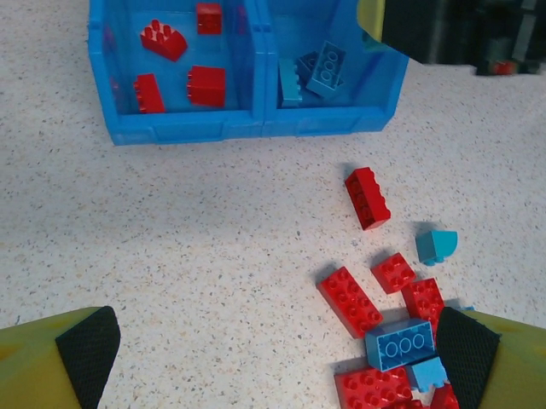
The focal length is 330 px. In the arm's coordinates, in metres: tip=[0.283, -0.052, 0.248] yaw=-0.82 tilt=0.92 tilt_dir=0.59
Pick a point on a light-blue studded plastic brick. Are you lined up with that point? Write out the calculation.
Light-blue studded plastic brick: pixel (427, 374)
Spot straight below the gripper: (226, 345)
Error right in the image ≈ 0.180 m
Error up in the image ≈ -0.023 m
Image right, in the arm's axes = (cos(yaw), sin(yaw)) = (cos(-0.82), sin(-0.82)) = (0.682, -0.731)
Image up, in the arm's axes = (-sin(yaw), cos(yaw)) = (0.731, 0.682)
Move = error right × image right + error up × image up = 0.180 × (0.682, -0.731) + (-0.023) × (0.731, 0.682) = (0.106, -0.147) m
New position = tip + move = (0.283, -0.052) + (0.106, -0.147) = (0.389, -0.199) m
Length of the move = √(0.106² + (-0.147)²) = 0.181 m
Lined up (within 0.02 m)? 0.181 ≥ 0.02, so no
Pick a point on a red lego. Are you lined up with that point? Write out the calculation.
Red lego: pixel (345, 297)
Spot straight below the gripper: (226, 345)
Error right in the image ≈ 0.111 m
Error up in the image ≈ 0.044 m
Image right, in the arm's axes = (cos(yaw), sin(yaw)) = (cos(-0.82), sin(-0.82)) = (0.682, -0.731)
Image up, in the arm's axes = (-sin(yaw), cos(yaw)) = (0.731, 0.682)
Move = error right × image right + error up × image up = 0.111 × (0.682, -0.731) + 0.044 × (0.731, 0.682) = (0.108, -0.051) m
New position = tip + move = (0.283, -0.052) + (0.108, -0.051) = (0.391, -0.103) m
Length of the move = √(0.108² + (-0.051)²) = 0.119 m
Lined up (within 0.02 m)? 0.119 ≥ 0.02, so no
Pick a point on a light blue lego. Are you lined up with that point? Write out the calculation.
Light blue lego: pixel (397, 344)
Spot straight below the gripper: (226, 345)
Error right in the image ≈ 0.155 m
Error up in the image ≈ 0.002 m
Image right, in the arm's axes = (cos(yaw), sin(yaw)) = (cos(-0.82), sin(-0.82)) = (0.682, -0.731)
Image up, in the arm's axes = (-sin(yaw), cos(yaw)) = (0.731, 0.682)
Move = error right × image right + error up × image up = 0.155 × (0.682, -0.731) + 0.002 × (0.731, 0.682) = (0.107, -0.112) m
New position = tip + move = (0.283, -0.052) + (0.107, -0.112) = (0.390, -0.164) m
Length of the move = √(0.107² + (-0.112)²) = 0.155 m
Lined up (within 0.02 m)? 0.155 ≥ 0.02, so no
